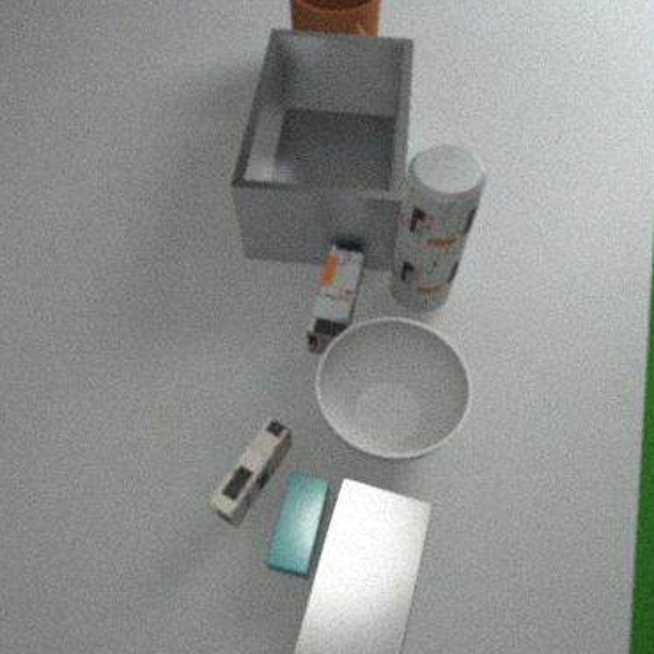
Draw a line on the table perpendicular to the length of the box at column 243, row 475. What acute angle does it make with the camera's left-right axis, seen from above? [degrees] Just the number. 31
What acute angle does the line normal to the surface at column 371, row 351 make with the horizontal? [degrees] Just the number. 31
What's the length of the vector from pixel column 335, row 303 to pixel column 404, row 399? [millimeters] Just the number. 93
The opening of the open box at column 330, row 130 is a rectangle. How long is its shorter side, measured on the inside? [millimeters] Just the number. 115
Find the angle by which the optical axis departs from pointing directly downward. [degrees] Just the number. 33
